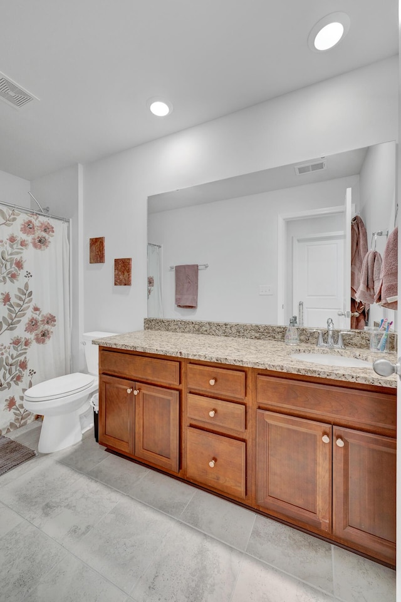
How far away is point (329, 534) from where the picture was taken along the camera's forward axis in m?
1.19

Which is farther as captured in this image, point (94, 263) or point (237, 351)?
point (94, 263)

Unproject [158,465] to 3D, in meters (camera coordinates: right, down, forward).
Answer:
(-0.26, 1.02, 1.64)

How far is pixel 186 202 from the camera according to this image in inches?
82.1

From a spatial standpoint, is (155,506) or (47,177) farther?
(47,177)

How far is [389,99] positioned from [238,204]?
3.19ft

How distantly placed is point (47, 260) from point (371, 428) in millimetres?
2764

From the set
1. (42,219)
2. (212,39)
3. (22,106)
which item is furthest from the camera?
(42,219)

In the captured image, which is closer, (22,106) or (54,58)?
(54,58)

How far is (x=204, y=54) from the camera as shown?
1458mm

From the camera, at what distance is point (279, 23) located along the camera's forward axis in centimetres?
129

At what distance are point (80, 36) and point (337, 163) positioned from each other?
1.55 metres

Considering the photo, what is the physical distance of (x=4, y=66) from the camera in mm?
1524

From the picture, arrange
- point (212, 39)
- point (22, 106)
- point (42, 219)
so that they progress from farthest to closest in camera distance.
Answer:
point (42, 219) → point (22, 106) → point (212, 39)

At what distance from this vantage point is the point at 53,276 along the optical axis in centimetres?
259

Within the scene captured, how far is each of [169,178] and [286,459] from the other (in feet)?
6.81

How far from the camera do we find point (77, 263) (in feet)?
8.89

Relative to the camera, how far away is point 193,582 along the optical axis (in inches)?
42.2

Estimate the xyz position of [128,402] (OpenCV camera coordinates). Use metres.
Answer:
(-0.47, 0.66, 1.73)

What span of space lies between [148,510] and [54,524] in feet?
1.51

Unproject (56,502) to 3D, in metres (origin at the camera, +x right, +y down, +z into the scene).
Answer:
(-0.79, 1.11, 1.46)

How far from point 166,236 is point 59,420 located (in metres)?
1.61

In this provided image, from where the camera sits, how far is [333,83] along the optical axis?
5.21 ft
